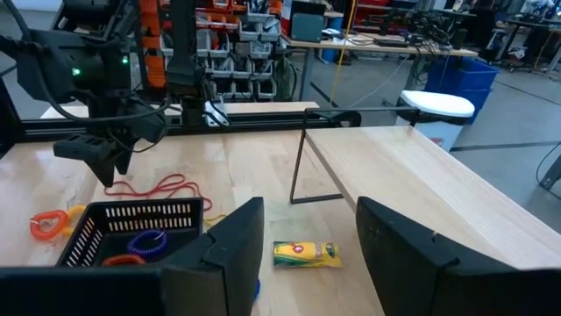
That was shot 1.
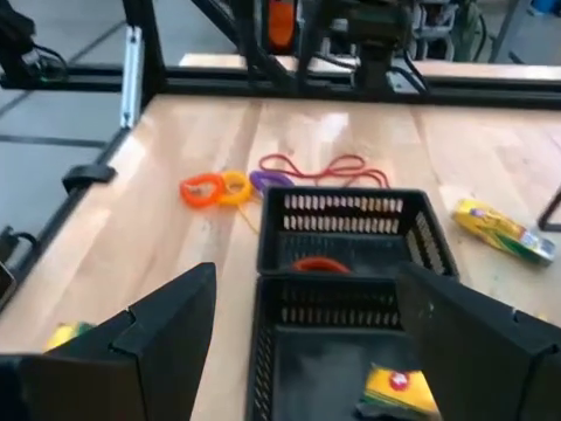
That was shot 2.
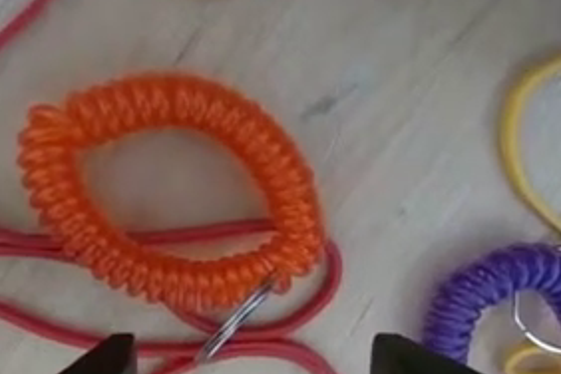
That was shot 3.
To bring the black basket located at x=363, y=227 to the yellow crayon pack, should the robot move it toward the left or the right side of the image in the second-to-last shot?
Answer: right
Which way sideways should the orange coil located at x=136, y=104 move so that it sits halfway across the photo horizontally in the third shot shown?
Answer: right
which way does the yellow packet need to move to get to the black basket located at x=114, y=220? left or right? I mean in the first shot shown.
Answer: left
